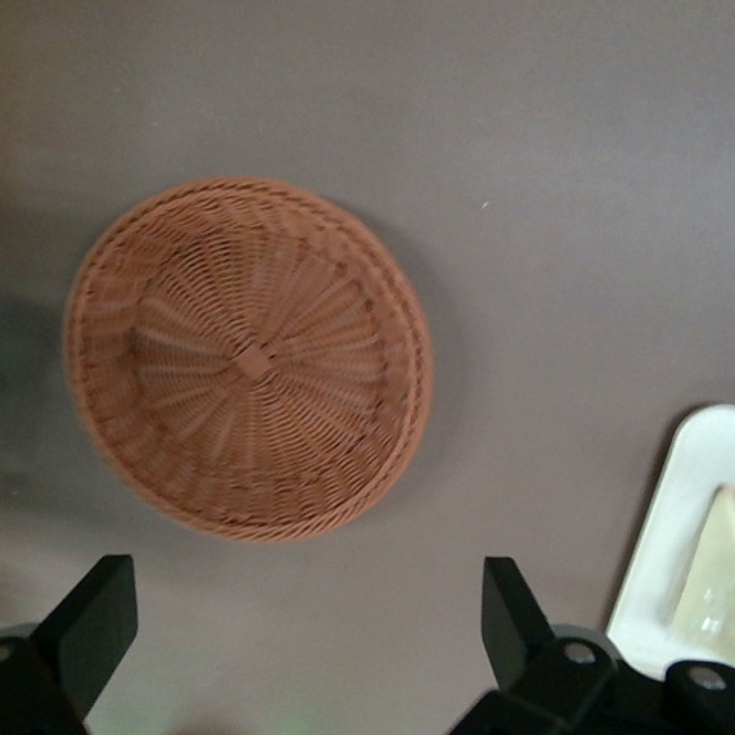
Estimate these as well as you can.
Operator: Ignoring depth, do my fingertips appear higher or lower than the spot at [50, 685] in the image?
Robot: Higher
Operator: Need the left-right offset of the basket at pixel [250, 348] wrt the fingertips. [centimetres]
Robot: Left 7.5 centimetres
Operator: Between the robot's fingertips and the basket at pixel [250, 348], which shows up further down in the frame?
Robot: The robot's fingertips
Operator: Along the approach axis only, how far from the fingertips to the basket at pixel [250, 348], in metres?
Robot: 0.335 metres
